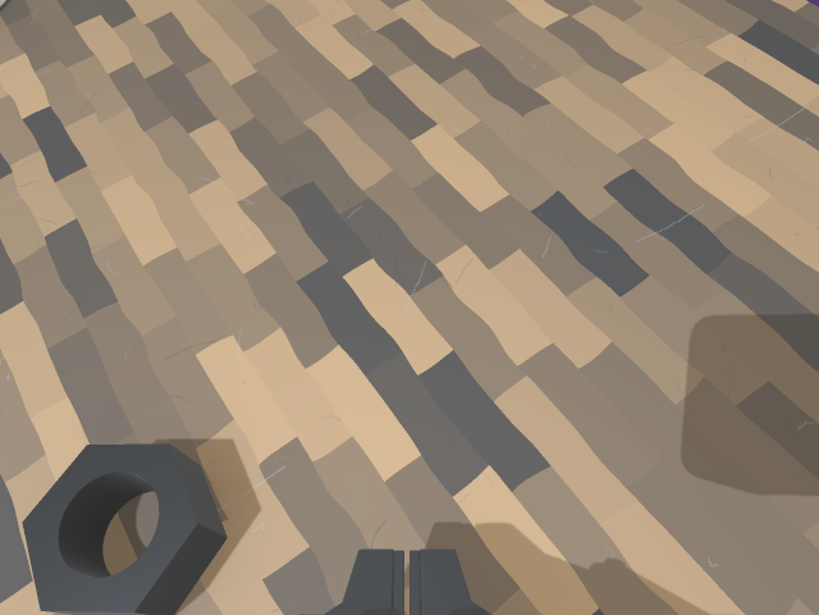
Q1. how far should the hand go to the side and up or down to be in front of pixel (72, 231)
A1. 11.9 centimetres left, then 5.4 centimetres up

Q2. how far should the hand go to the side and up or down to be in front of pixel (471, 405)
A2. 1.8 centimetres right, then 1.5 centimetres up

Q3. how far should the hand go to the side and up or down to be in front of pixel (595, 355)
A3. 5.5 centimetres right, then 2.7 centimetres up

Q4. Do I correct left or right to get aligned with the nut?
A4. Left

